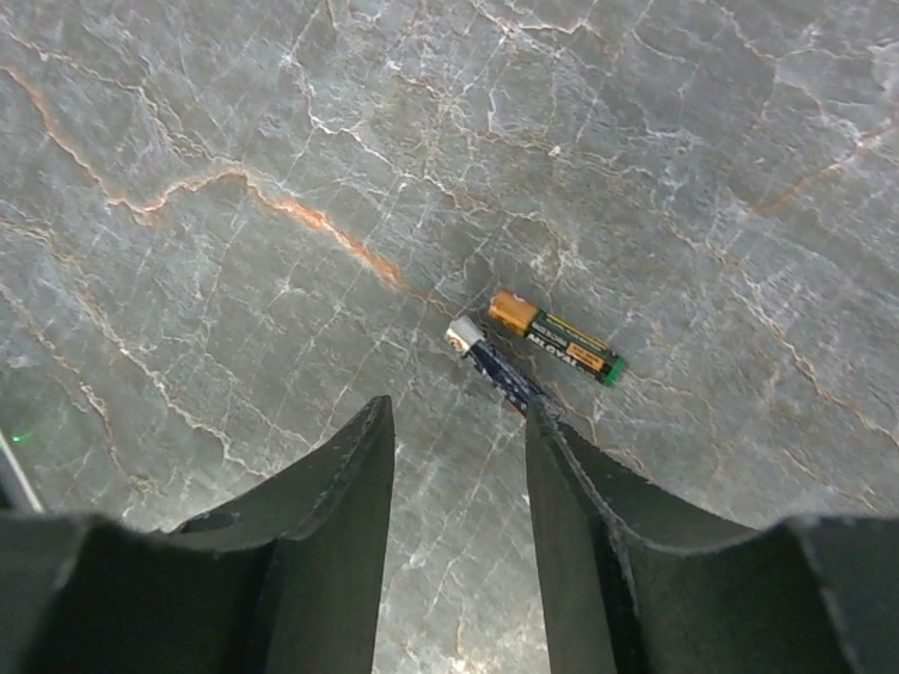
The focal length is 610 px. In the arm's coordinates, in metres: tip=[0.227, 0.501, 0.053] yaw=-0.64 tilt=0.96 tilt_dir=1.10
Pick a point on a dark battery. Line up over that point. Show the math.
Dark battery: pixel (537, 326)
Where the gripper would land: (492, 399)
Gap right in the picture: about 0.015 m
Gap up in the picture: about 0.022 m
Picture right, in the arm's axes = (cos(yaw), sin(yaw)) = (cos(-0.64), sin(-0.64)) = (0.802, -0.597)
Picture up, in the arm's axes = (-sin(yaw), cos(yaw)) = (0.597, 0.802)
Move = gap right * picture right + gap up * picture up = 0.015 * (0.802, -0.597) + 0.022 * (0.597, 0.802) = (0.025, 0.009) m
Target = tip + move = (0.227, 0.501) + (0.025, 0.009) = (0.252, 0.510) m
Length of the move = sqrt(0.025^2 + 0.009^2) = 0.027 m
Lined up before moving (within 0.02 m)? 0.027 >= 0.02, so no
